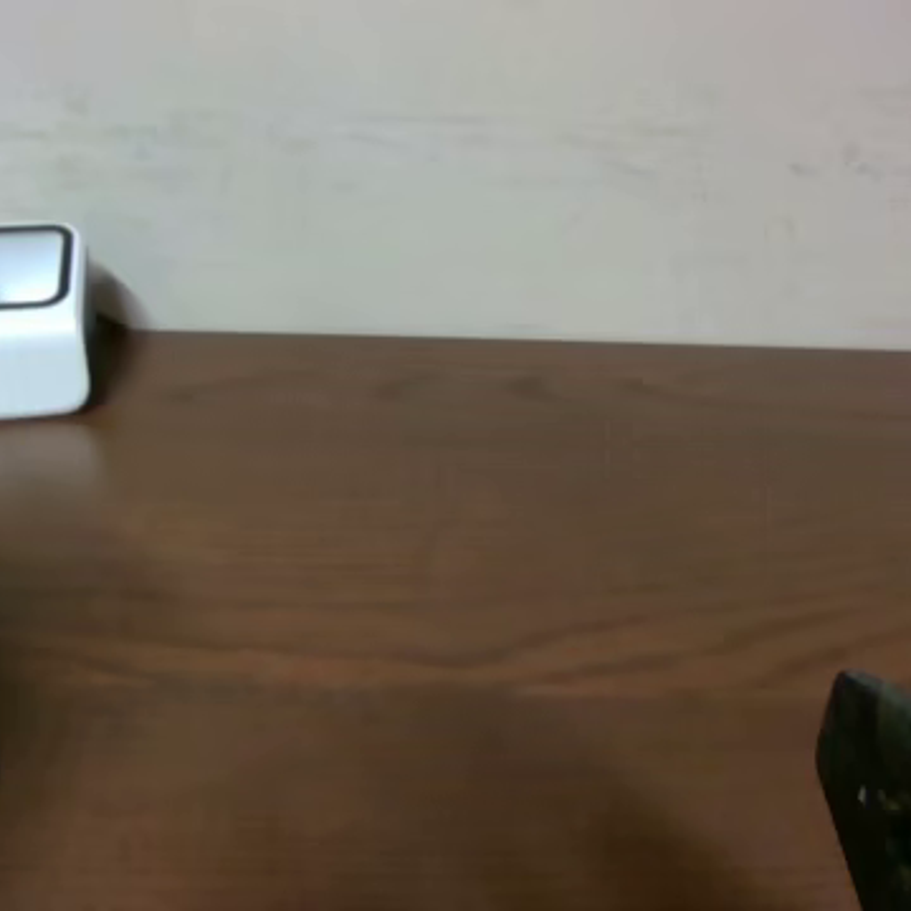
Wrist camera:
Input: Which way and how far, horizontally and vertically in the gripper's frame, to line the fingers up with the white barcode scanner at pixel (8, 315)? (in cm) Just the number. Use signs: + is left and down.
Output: 22.3, 5.2
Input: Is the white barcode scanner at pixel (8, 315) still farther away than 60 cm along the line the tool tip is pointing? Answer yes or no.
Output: no
